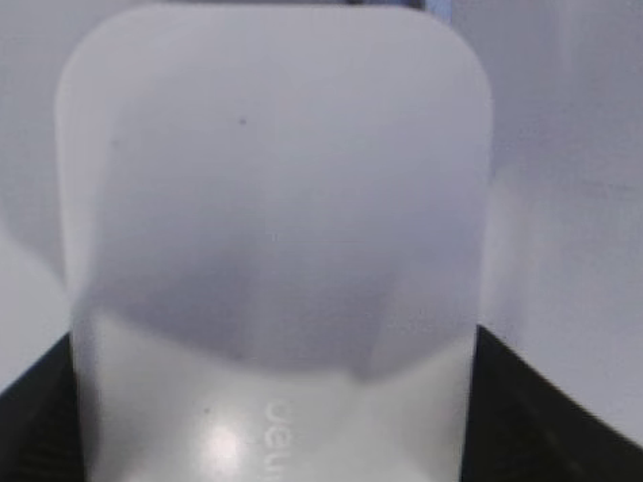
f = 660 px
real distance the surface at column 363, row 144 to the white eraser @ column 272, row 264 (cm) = 2.2
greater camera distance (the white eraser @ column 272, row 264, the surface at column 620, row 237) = surface at column 620, row 237
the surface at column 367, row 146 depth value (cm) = 9.6
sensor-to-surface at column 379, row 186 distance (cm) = 9.7
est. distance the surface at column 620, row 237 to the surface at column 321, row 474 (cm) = 9.1
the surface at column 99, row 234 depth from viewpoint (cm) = 9.4
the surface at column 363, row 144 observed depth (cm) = 9.6
